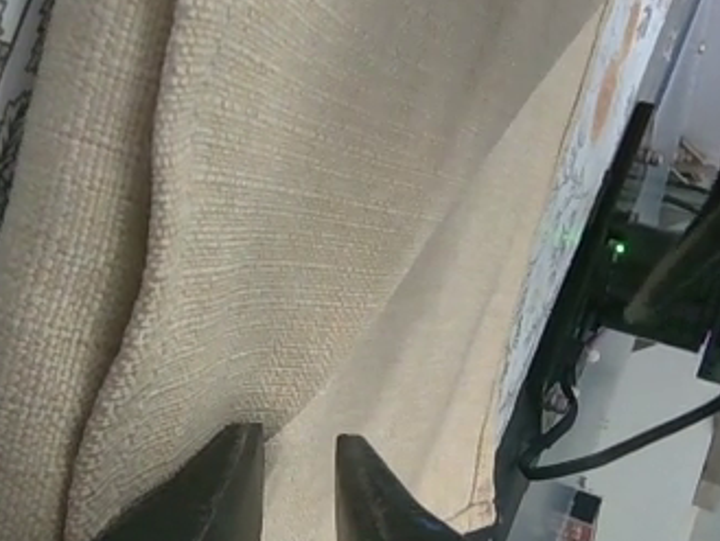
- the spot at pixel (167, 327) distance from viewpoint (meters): 0.110
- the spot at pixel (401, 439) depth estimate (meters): 0.230
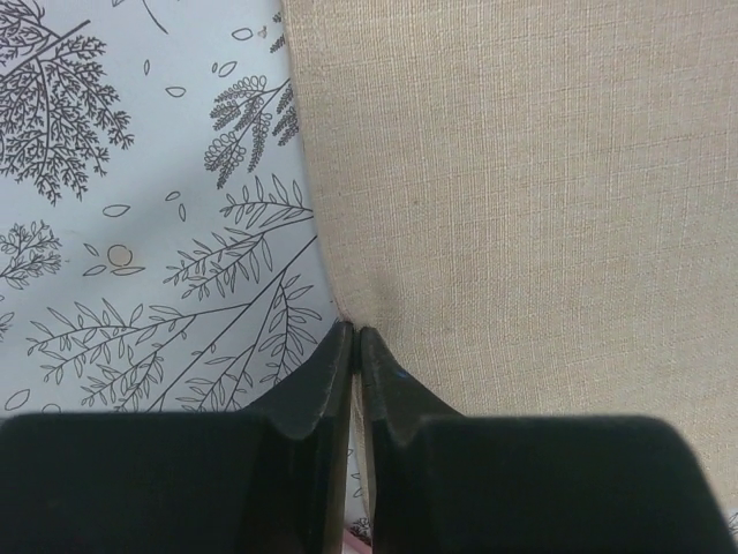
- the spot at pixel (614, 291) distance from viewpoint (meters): 0.155
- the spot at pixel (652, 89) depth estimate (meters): 0.138
